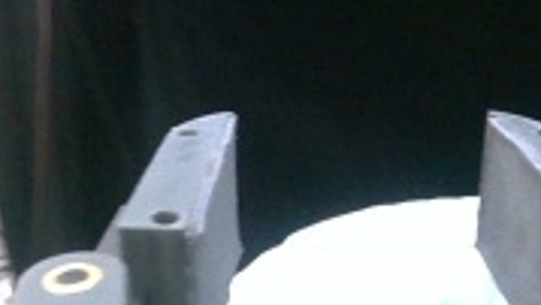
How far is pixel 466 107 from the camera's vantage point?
1145 mm

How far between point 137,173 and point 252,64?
1.519 ft

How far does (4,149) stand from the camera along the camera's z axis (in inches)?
58.58

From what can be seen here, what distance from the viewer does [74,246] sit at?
161.9 centimetres

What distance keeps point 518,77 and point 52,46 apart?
0.960m

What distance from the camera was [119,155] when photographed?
162.0cm

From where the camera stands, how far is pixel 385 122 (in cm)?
124.3

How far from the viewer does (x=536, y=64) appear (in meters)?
1.060

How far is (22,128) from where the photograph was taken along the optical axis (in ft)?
4.889

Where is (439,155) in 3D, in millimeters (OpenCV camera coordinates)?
(313, 5, 1202)

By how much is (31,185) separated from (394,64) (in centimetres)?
88.8

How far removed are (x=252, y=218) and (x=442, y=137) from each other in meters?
0.502

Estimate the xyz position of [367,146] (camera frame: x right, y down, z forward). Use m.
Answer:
(0.190, -0.013, 1.281)

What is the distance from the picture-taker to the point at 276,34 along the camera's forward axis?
4.322 feet

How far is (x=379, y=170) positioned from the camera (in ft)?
4.206

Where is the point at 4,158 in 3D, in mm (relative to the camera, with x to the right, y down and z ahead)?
(-596, 12, 1495)
